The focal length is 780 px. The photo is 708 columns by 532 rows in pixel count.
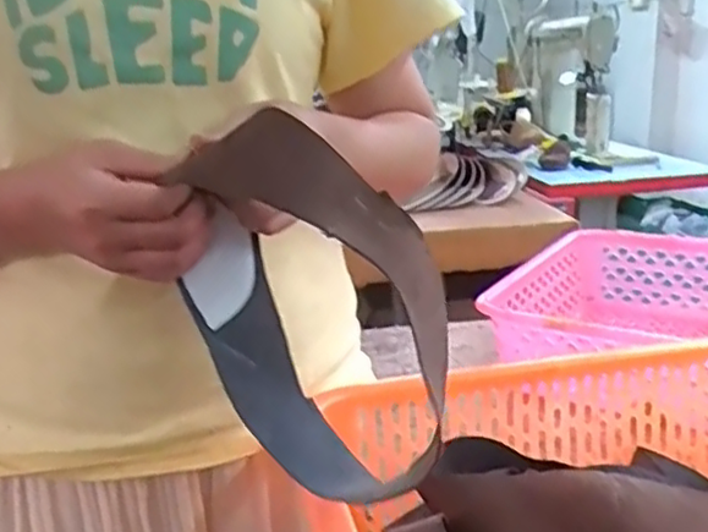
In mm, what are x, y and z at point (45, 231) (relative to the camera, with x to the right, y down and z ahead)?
(-217, -24, 551)

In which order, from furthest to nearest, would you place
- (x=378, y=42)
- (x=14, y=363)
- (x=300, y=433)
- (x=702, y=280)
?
1. (x=702, y=280)
2. (x=378, y=42)
3. (x=14, y=363)
4. (x=300, y=433)

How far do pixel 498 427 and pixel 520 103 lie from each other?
7.080 ft

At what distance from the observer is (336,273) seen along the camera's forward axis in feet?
2.131

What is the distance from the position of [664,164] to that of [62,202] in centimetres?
192.7

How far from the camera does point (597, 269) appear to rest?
120.2 cm

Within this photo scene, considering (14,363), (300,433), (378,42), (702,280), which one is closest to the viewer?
(300,433)

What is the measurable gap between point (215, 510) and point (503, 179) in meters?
1.545

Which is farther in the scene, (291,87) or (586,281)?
(586,281)

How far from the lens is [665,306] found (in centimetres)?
116.8

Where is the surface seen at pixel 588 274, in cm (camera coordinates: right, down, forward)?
(36.1, 1.3, 120.2)

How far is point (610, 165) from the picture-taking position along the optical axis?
216.1 centimetres

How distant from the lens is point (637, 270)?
46.63 inches

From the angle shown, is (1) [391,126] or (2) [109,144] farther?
(1) [391,126]

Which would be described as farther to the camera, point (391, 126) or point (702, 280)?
point (702, 280)

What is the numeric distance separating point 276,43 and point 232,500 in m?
0.341

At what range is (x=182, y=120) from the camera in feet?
1.777

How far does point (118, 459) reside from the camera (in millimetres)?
546

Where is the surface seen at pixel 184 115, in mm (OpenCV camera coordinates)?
(-118, -104, 542)

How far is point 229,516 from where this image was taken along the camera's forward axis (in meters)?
0.595

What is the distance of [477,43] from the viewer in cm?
274.2

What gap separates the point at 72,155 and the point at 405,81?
313mm

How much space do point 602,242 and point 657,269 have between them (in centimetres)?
8.9
